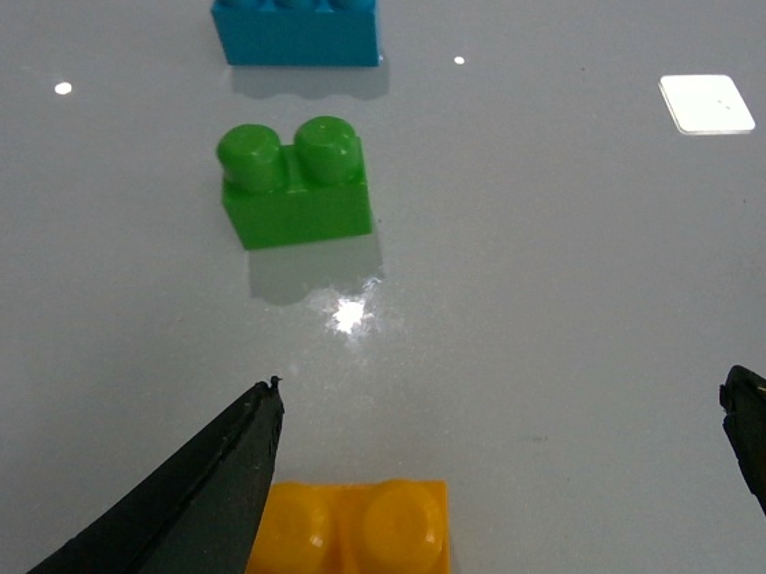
1. How much is the width of the green brick?
[1] 4.1 centimetres
[2] 2.7 centimetres
[3] 6.2 centimetres
3
2. How far from the camera would you say the green brick is?
[1] 24.0 centimetres
[2] 49.9 centimetres
1
